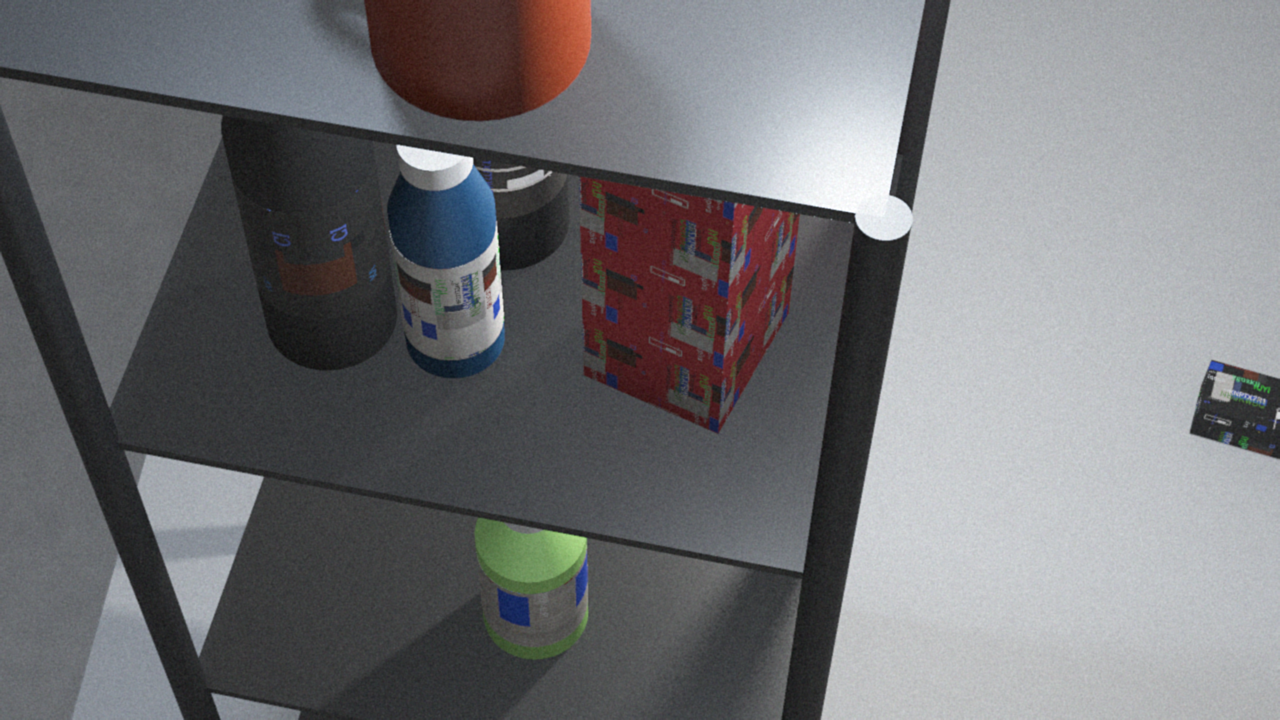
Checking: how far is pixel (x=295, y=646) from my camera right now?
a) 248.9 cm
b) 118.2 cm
b
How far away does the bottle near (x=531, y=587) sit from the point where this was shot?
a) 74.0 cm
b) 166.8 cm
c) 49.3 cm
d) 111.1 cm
d
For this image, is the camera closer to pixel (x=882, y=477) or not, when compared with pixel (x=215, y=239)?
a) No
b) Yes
a
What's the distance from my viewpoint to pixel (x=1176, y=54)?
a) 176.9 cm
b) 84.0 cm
a
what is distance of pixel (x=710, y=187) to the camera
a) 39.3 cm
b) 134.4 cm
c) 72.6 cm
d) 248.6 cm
c
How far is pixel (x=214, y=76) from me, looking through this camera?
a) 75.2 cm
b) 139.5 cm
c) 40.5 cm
a
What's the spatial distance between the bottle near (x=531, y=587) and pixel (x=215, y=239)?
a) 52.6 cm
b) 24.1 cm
b
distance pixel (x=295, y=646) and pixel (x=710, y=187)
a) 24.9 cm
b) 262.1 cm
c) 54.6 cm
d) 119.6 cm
c
